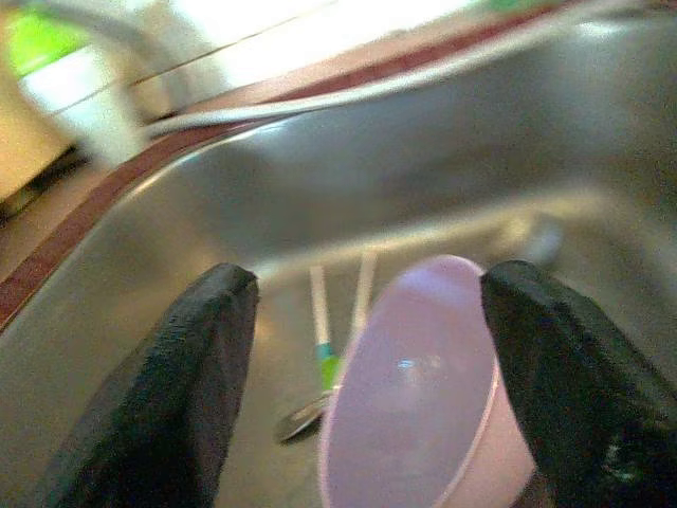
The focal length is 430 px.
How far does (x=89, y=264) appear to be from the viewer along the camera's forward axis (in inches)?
11.68

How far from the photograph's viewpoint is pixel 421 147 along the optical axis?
31.4cm

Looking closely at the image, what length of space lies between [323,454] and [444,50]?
0.270 meters

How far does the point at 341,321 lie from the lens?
34.4 centimetres

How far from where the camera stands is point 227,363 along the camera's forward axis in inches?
3.01

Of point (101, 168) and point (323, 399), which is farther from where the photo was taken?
point (101, 168)

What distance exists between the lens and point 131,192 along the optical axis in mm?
331

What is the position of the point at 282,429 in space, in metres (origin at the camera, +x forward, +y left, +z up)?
(0.290, 0.038, -0.123)

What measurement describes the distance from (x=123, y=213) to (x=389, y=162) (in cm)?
20.9

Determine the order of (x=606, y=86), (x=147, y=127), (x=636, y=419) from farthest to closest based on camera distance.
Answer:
(x=147, y=127) > (x=606, y=86) > (x=636, y=419)

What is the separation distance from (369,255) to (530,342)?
0.298 metres

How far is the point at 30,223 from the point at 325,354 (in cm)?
23.7

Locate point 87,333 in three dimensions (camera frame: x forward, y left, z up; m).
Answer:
(0.283, 0.169, -0.057)

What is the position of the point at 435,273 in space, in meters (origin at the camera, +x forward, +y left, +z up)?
(0.263, -0.060, -0.015)

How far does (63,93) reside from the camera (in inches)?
11.82

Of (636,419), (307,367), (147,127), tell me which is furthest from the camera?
(147,127)

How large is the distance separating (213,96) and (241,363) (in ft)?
1.199

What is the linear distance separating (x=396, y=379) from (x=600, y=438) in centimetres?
20.2

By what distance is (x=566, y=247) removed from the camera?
0.316 metres

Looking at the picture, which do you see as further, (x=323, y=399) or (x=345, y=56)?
(x=345, y=56)

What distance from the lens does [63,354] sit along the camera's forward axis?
0.265 m

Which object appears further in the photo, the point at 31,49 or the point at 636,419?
the point at 31,49

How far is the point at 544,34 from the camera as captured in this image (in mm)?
254
